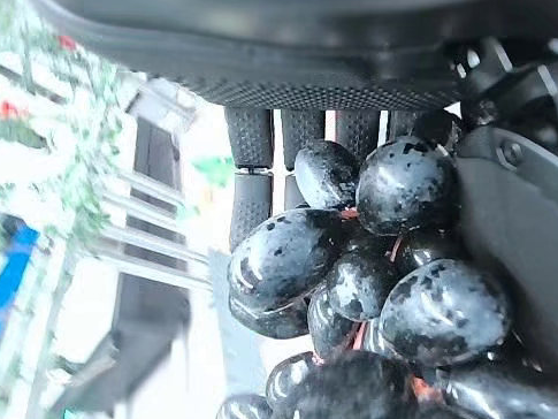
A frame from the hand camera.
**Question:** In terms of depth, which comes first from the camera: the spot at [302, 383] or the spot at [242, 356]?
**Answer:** The spot at [302, 383].

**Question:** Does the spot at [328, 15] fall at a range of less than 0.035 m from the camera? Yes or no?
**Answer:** No.

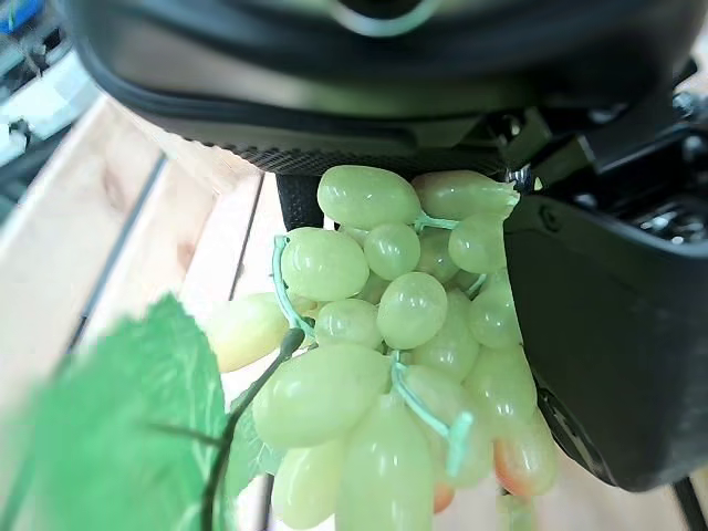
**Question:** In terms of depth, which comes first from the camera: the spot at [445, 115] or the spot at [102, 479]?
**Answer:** The spot at [445, 115].

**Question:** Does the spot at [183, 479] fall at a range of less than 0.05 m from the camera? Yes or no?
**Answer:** No.

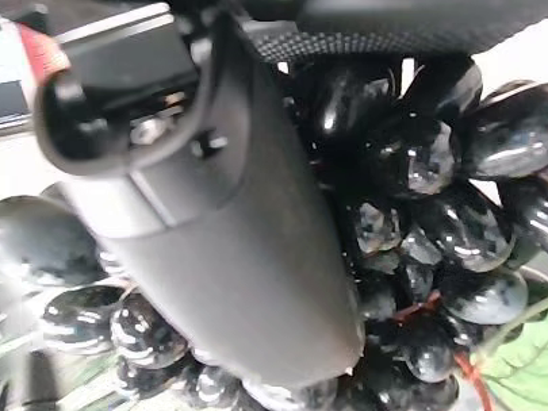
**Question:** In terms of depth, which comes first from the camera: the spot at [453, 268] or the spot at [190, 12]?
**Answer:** The spot at [190, 12].

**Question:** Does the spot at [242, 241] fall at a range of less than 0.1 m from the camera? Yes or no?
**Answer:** Yes.

